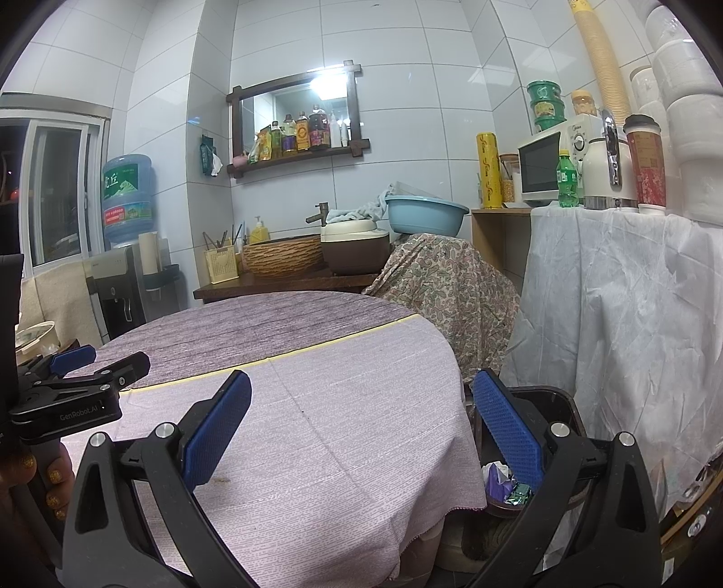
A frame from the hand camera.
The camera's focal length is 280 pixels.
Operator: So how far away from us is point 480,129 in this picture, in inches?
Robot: 48.4 inches
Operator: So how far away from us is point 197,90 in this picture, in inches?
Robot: 36.0 inches
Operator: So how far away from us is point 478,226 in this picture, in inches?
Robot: 52.8 inches
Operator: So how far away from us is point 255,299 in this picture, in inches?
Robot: 29.7 inches
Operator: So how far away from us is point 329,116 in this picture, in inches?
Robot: 47.2 inches
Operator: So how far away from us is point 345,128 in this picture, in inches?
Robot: 49.0 inches
